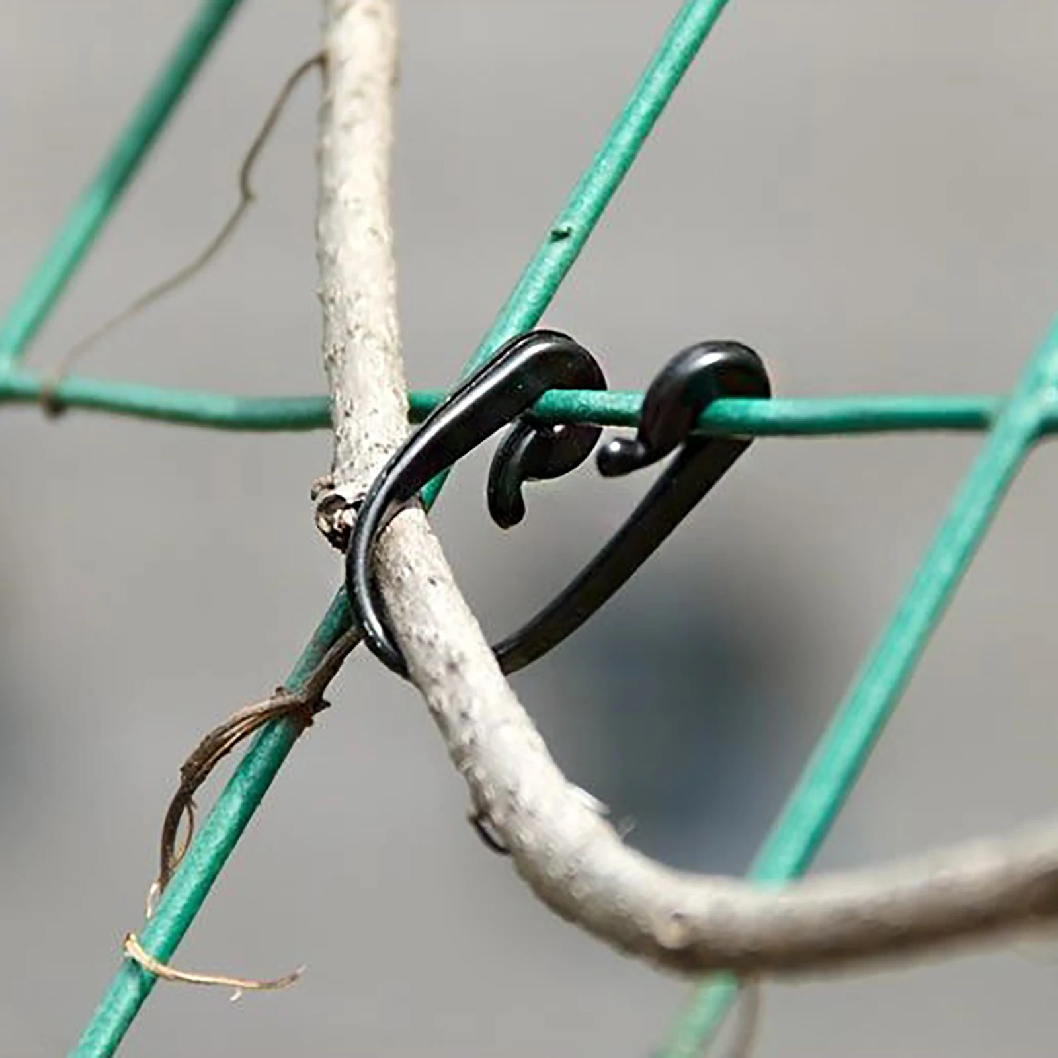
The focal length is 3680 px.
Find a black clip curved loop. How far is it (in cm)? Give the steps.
Pixel: (616, 458)
Edges: (349, 595), (768, 389)
Size in pixels = √((768 − 349)² + (595 − 389)²) = 467 px
True size ≈ 3.6 cm
Distance from the camera = focal length × true size / size in pixels = 3680 × 3.6 / 467 = 28.4 cm
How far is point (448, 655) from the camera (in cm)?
26.0
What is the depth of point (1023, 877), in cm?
20.8
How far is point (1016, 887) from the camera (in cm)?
20.8
